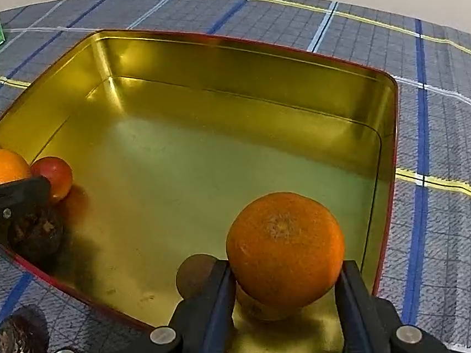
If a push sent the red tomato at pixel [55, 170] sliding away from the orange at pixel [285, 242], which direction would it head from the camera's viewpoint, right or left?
left
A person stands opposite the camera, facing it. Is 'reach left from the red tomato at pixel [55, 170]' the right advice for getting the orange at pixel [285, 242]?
yes
